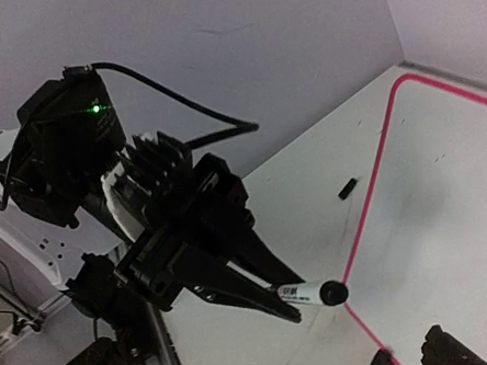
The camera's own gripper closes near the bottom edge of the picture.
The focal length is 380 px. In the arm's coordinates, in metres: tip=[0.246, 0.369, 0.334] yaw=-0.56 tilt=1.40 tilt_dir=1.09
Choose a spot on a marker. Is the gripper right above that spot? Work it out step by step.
Marker: pixel (309, 291)
Going straight down, the gripper lands: below the image
Error right in the image ≈ -0.010 m
Error up in the image ≈ 0.066 m
Image right, in the arm's axes = (cos(yaw), sin(yaw)) = (cos(-0.56), sin(-0.56)) = (0.847, -0.531)
Image up, in the arm's axes = (-sin(yaw), cos(yaw)) = (0.531, 0.847)
Move = error right * image right + error up * image up = -0.010 * (0.847, -0.531) + 0.066 * (0.531, 0.847) = (0.027, 0.061) m
Goal = tip + move = (0.246, 0.369) + (0.027, 0.061) = (0.273, 0.430) m
Length of the move = sqrt(0.027^2 + 0.061^2) = 0.067 m
Lined up (within 0.02 m)? 0.067 >= 0.02, so no
